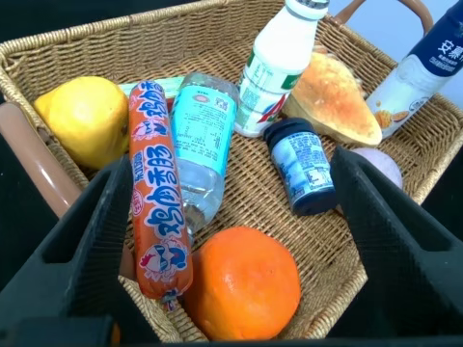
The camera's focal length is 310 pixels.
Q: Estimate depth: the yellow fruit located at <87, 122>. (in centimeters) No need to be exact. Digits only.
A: 21
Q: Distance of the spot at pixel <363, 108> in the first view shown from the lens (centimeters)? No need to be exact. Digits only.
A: 35
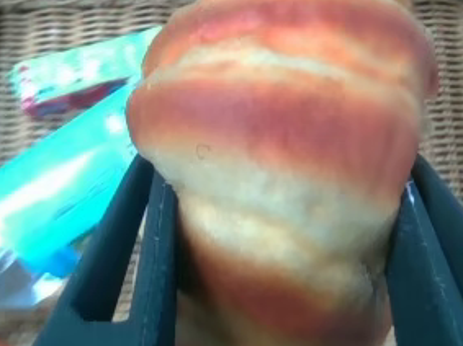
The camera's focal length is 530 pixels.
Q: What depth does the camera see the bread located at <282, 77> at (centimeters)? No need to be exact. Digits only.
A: 9
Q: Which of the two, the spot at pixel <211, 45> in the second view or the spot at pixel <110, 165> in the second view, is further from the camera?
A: spot at pixel <110, 165> in the second view
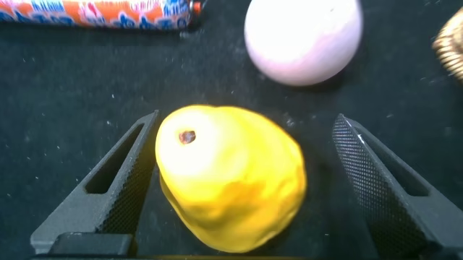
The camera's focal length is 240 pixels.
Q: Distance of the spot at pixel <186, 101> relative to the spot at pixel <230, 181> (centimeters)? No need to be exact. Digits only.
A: 10
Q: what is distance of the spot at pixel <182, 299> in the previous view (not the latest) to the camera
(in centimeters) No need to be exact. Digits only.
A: 10
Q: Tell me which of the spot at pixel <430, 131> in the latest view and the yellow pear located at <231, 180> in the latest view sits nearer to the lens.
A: yellow pear located at <231, 180> in the latest view
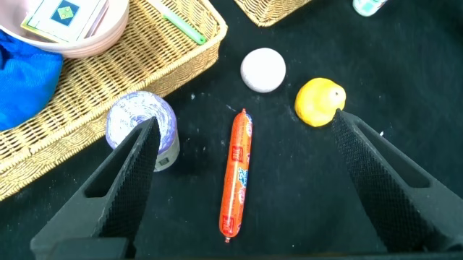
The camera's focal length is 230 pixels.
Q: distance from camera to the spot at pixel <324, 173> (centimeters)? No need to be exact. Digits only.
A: 36
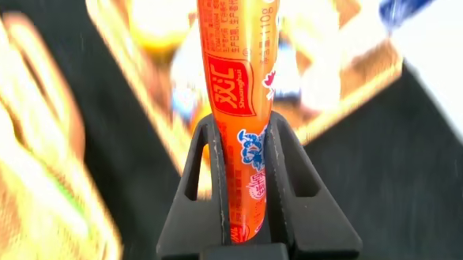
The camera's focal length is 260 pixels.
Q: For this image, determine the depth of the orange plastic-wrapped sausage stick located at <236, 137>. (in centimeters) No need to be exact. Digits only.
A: 11
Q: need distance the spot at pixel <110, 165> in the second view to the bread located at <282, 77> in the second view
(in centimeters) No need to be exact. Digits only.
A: 16
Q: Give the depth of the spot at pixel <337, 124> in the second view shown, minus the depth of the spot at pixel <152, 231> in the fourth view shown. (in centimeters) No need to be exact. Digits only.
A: -20
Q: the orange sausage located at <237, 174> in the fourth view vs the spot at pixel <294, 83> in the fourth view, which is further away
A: spot at pixel <294, 83> in the fourth view
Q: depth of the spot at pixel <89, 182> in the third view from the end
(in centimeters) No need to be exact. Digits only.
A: 8
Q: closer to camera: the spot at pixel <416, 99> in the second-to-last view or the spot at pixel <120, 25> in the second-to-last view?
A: spot at pixel <120, 25> in the second-to-last view
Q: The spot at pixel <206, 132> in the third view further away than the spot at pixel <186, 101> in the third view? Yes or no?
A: no
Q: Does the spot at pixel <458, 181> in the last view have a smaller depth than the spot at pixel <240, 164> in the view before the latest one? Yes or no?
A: no
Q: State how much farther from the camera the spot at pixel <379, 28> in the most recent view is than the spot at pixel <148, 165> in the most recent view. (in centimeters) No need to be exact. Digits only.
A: 10
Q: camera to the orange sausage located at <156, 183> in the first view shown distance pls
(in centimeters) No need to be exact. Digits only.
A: 17
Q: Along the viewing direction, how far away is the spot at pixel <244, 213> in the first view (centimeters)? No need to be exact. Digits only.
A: 28
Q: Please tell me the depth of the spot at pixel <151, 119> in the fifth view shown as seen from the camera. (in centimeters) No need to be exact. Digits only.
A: 31
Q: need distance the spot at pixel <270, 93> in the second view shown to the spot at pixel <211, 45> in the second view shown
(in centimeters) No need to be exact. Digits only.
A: 2
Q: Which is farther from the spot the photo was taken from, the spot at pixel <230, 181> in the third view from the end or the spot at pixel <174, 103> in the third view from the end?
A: spot at pixel <174, 103> in the third view from the end
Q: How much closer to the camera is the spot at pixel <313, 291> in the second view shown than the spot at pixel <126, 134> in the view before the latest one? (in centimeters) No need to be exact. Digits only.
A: 11
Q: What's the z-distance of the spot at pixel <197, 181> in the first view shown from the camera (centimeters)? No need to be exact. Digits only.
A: 22
